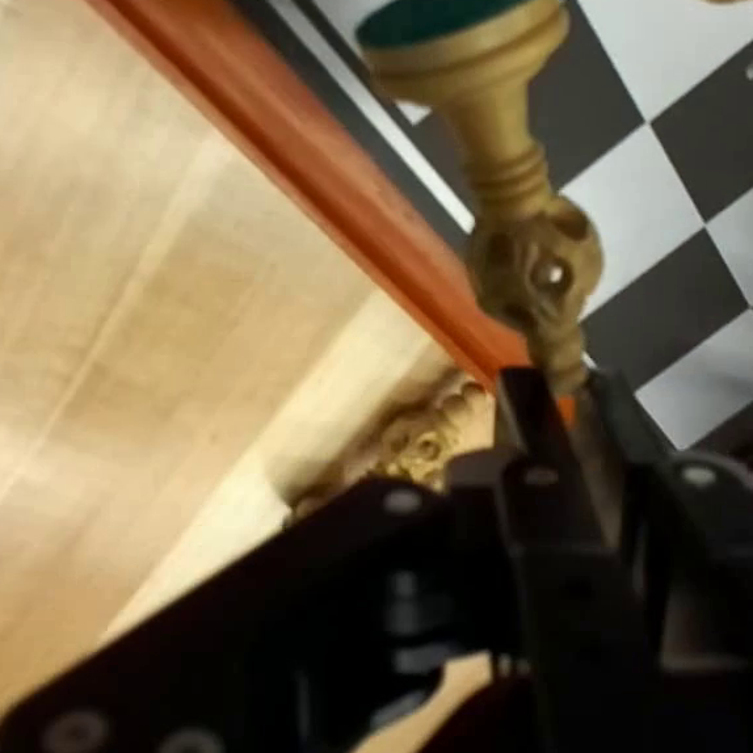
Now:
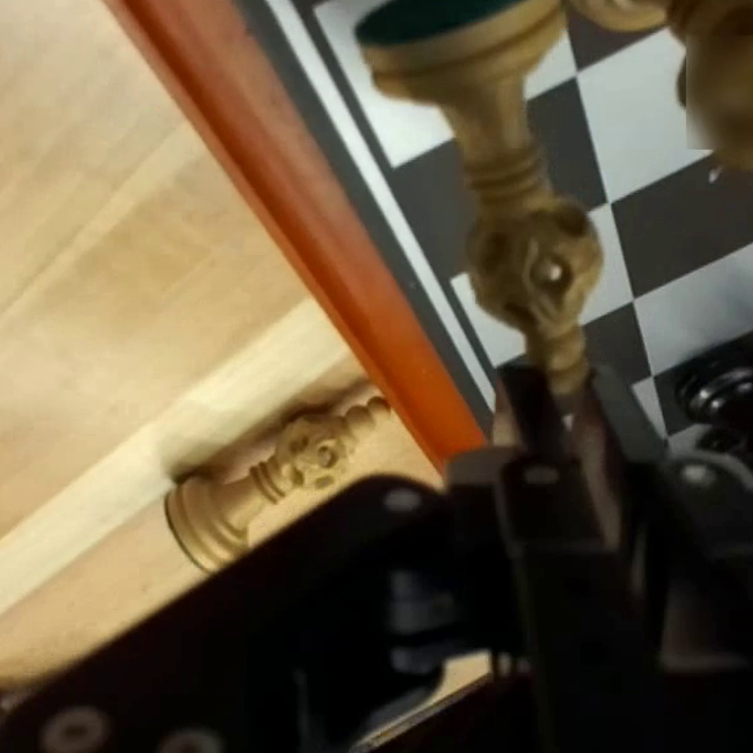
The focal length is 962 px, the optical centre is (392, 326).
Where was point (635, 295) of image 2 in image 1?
[705, 219]
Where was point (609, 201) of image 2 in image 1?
[646, 120]
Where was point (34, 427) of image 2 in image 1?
[143, 467]
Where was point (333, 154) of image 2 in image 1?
[351, 121]
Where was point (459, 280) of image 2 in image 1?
hidden
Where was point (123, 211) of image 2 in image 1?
[175, 230]
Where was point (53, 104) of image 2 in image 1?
[86, 134]
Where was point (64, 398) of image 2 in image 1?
[164, 432]
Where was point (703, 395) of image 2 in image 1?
out of view
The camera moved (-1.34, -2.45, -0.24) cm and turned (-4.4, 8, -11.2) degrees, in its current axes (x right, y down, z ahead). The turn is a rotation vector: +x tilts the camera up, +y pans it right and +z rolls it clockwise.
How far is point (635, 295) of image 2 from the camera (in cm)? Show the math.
Match in image 1: (705, 219)
Lens distortion: small
With the camera's turn undone = (705, 219) rotated by (4.4, -8, 11.2) degrees = (586, 198)
Disparity in y = 198 − 295 = -97 px
Pixels from centre = 198 − 326 = -128 px
Depth = (focal length × move down − pixels from centre × move ahead) ÷ disparity = (962 × (-2.45) − (-128) × (-0.24)) ÷ (-97) = (-2356.9 − 30.72) ÷ (-97) = -2387.62 ÷ (-97) = 24.6 cm
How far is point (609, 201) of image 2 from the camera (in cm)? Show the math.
Match in image 1: (646, 120)
Lens distortion: small
With the camera's turn undone = (646, 120) rotated by (4.4, -8, 11.2) degrees = (552, 89)
Disparity in y = 89 − 201 = -112 px
Pixels from centre = 89 − 326 = -237 px
Depth = (focal length × move down − pixels from centre × move ahead) ÷ disparity = (962 × (-2.45) − (-237) × (-0.24)) ÷ (-112) = (-2356.9 − 56.88) ÷ (-112) = -2413.78 ÷ (-112) = 21.6 cm
